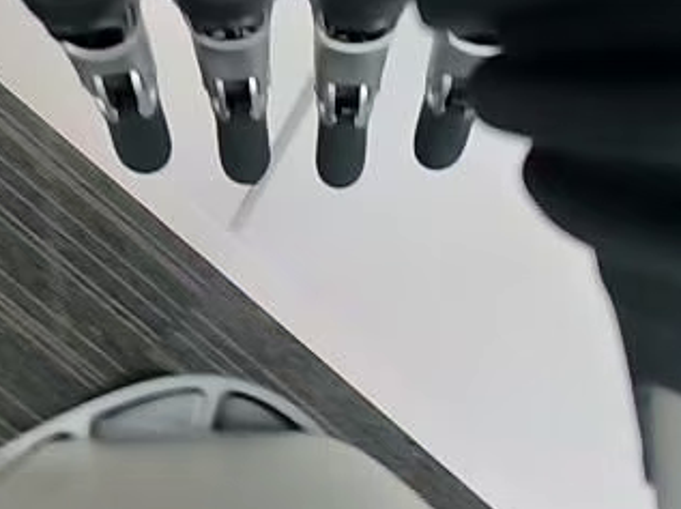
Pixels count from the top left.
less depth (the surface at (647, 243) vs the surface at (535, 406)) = the surface at (647, 243)
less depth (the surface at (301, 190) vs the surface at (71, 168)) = the surface at (301, 190)
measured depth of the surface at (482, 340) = 40.4 cm
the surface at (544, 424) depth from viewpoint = 43.5 cm
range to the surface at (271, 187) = 43.3 cm
